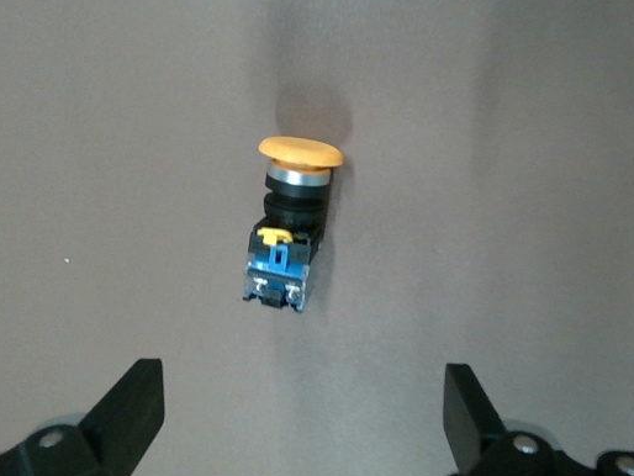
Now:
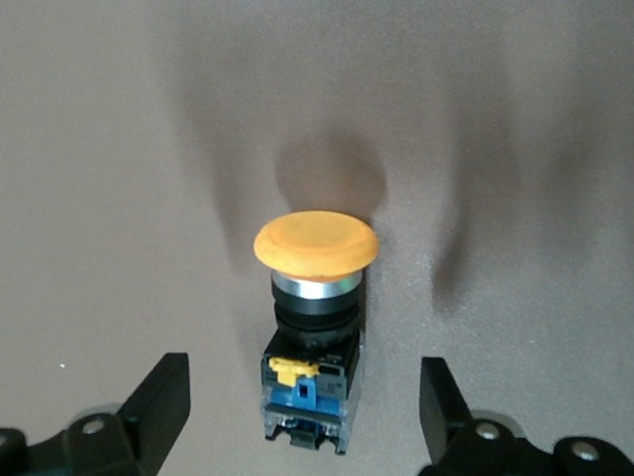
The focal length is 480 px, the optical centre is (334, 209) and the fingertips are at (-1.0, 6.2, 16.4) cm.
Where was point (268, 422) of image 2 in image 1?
[246, 285]
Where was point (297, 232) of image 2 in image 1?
[289, 142]
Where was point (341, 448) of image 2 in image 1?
[300, 307]
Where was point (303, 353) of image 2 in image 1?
[282, 227]
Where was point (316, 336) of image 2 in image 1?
[293, 215]
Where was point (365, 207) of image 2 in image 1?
[335, 140]
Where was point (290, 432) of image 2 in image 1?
[262, 297]
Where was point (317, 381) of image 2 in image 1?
[289, 248]
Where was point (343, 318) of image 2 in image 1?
[315, 205]
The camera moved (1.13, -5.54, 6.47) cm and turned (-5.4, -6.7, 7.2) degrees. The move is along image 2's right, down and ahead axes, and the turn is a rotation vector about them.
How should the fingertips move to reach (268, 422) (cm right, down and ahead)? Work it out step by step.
In image 1: (246, 285)
Lens distortion: small
Without the rotation = (246, 285) rotated by (5.4, 6.7, -7.2) degrees = (311, 245)
Parallax in y = 245 − 422 = -177 px
Pixels from centre = 245 − 209 = 36 px
Depth = (focal length × move down − pixels from centre × move ahead) ÷ parallax = (480 × (-5.54) − 36 × 6.47) ÷ (-177) = (-2659.2 − 232.92) ÷ (-177) = -2892.12 ÷ (-177) = 16.3 cm
Right of the camera = (x − centre x) × depth ÷ focal length = (268 − 334) × 16.3 ÷ 480 = -2.2 cm
Down from the camera = (y − centre y) × depth ÷ focal length = (422 − 209) × 16.3 ÷ 480 = 7.2 cm
From the fingertips = (right, down, depth) − fingertips = (-2.2, 7.2, 16.3) − (-1.0, 6.2, 16.4) = (-1.2, 1.0, -0.1) cm
Between the fingers? maybe
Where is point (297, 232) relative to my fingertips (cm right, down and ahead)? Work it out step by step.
In image 1: (289, 142)
Lens distortion: small
Without the rotation = (289, 142) rotated by (5.4, 6.7, -7.2) degrees = (334, 98)
Parallax in y = 98 − 232 = -134 px
Pixels from centre = 98 − 209 = -111 px
Depth = (focal length × move down − pixels from centre × move ahead) ÷ parallax = (480 × (-5.54) − (-111) × 6.47) ÷ (-134) = (-2659.2 − (-718.17)) ÷ (-134) = -1941.03 ÷ (-134) = 14.5 cm
Right of the camera = (x − centre x) × depth ÷ focal length = (297 − 334) × 14.5 ÷ 480 = -1.1 cm
Down from the camera = (y − centre y) × depth ÷ focal length = (232 − 209) × 14.5 ÷ 480 = 0.7 cm
From the fingertips = (right, down, depth) − fingertips = (-1.1, 0.7, 14.5) − (-1.0, 6.2, 16.4) = (-0.1, -5.5, -1.9) cm
Between the fingers? no
